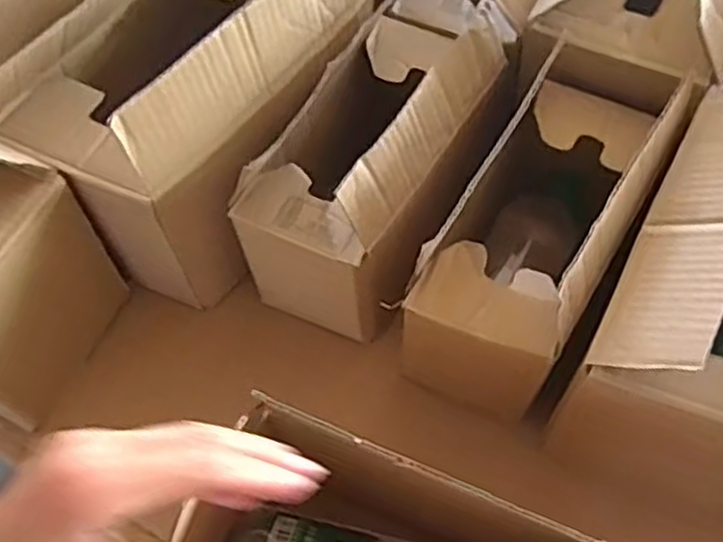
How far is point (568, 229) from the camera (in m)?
0.456
